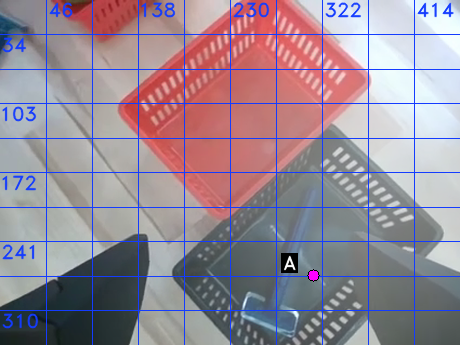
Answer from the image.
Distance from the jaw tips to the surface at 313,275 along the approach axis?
145 millimetres
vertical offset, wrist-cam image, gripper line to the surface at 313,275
down 105 millimetres
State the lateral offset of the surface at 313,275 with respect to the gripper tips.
right 61 millimetres
